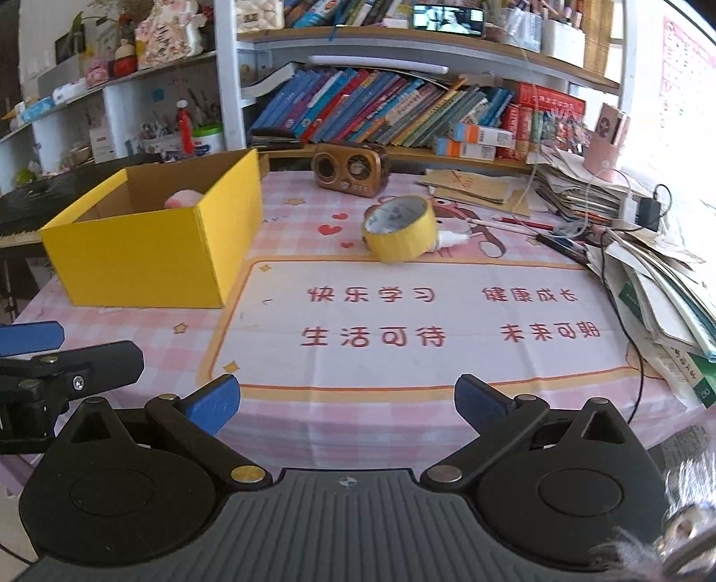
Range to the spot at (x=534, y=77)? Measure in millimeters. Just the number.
715

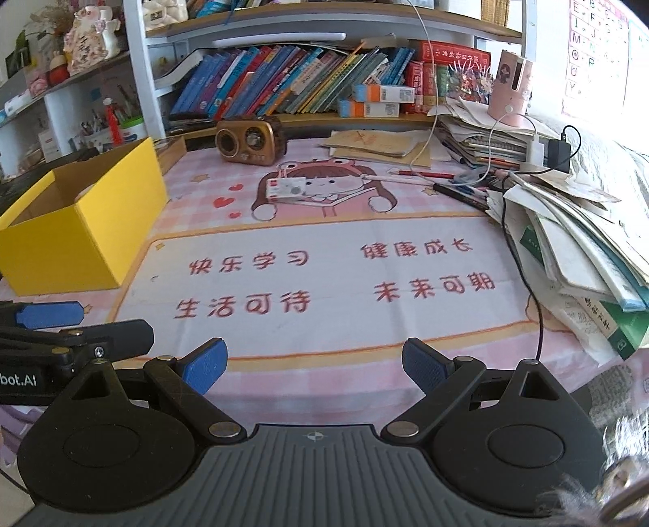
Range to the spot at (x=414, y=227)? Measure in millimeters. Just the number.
367

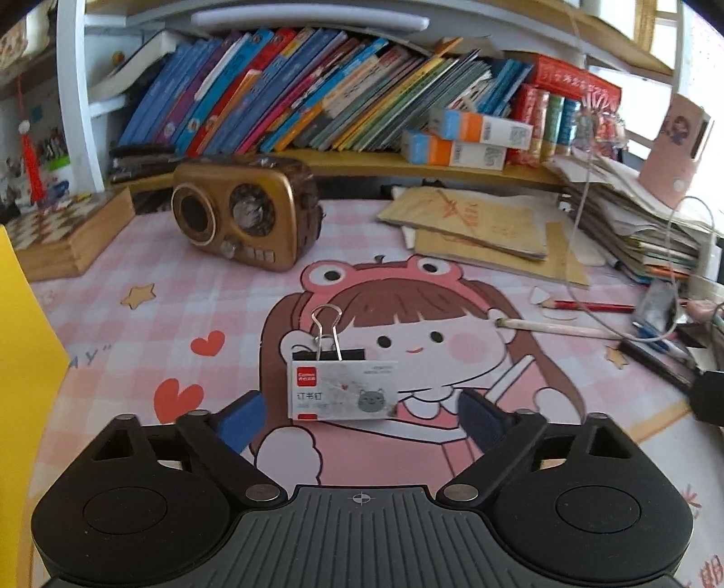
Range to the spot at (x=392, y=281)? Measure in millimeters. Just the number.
273

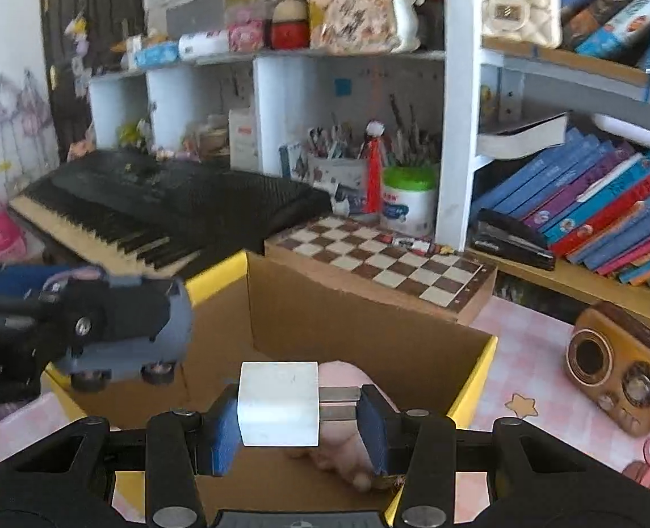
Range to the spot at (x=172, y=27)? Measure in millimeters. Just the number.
1070

